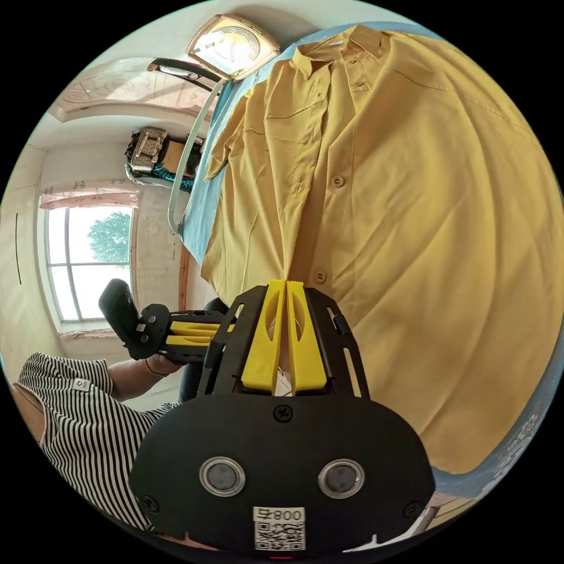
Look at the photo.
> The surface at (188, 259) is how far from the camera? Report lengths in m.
approximately 2.568 m
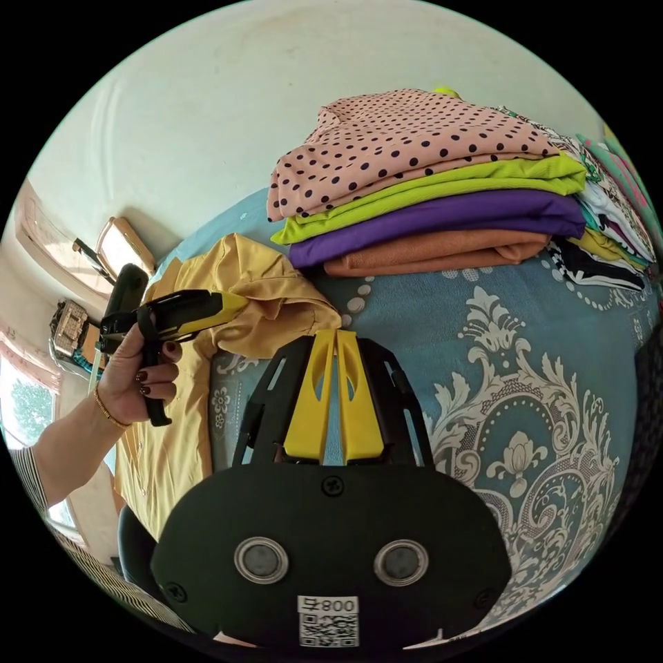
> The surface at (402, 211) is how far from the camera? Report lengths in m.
approximately 0.116 m
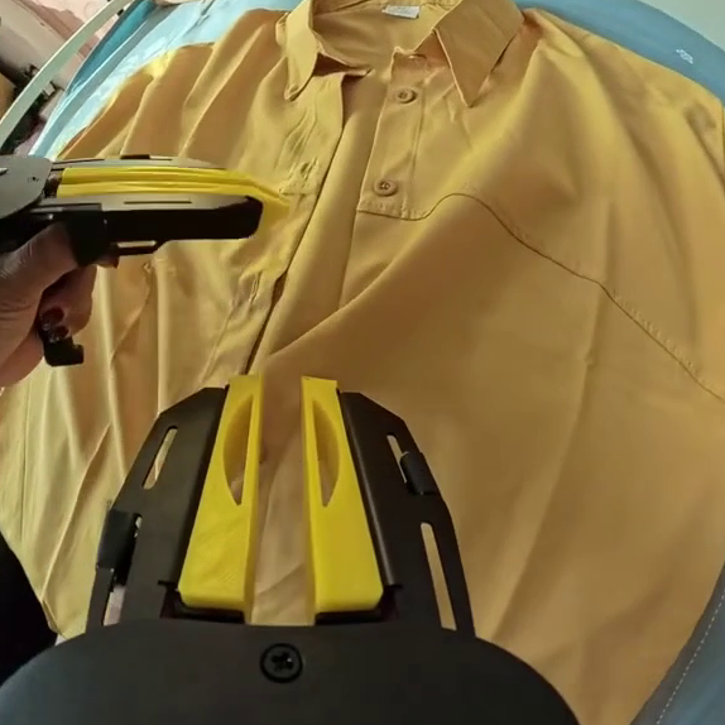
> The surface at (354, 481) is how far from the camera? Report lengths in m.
approximately 0.083 m
